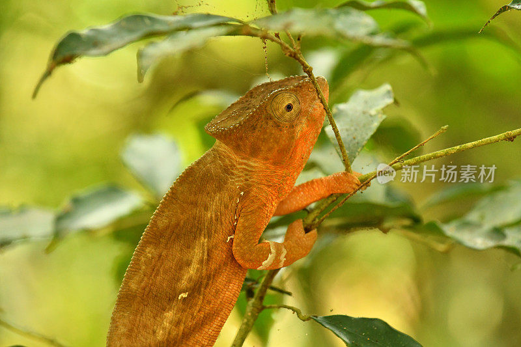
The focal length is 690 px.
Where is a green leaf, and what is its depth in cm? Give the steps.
Position in the image: (122, 36)
Edge pixels: (50, 58), (239, 21)
Size in pixels = √((239 - 50)² + (58 - 21)²) = 193 px
Real size ≈ 9.9 cm
Depth = focal length × real size / size in pixels = 690 × 9.9 / 193 = 35.4 cm
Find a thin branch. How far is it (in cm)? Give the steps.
Position in the image: (307, 71)
Edge pixels: (268, 0), (350, 170)
Size in pixels = √((350 - 268)² + (170 - 0)²) = 189 px
Real size ≈ 10.1 cm
Depth = focal length × real size / size in pixels = 690 × 10.1 / 189 = 36.9 cm
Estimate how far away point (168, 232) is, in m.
0.47
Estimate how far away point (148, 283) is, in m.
0.47
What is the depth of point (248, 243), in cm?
47.2
